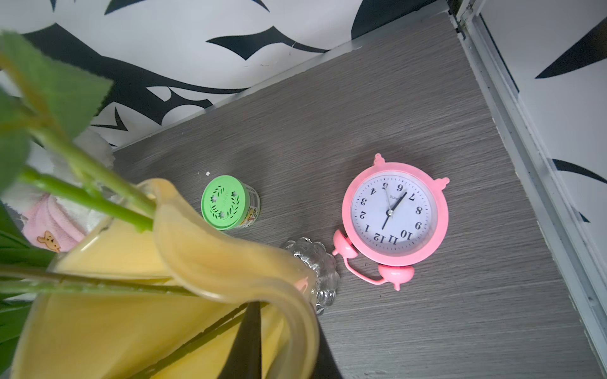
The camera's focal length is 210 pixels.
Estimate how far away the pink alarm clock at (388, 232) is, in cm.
23.4
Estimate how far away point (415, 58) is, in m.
0.290
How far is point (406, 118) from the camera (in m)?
0.280
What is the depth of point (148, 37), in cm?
27.3
